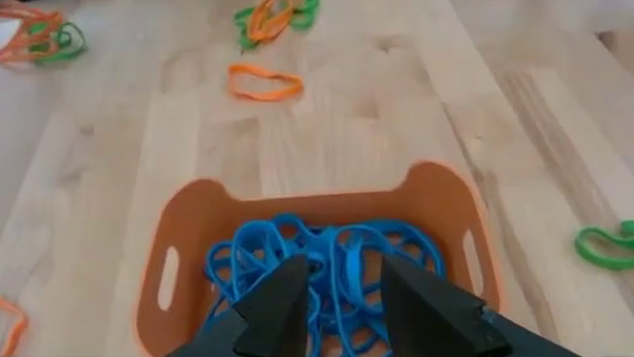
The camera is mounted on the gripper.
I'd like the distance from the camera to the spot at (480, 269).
Approx. 186mm.
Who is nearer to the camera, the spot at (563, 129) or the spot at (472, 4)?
The spot at (563, 129).
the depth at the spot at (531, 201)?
Approx. 261mm.
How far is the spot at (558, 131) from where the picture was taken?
Approx. 293mm.
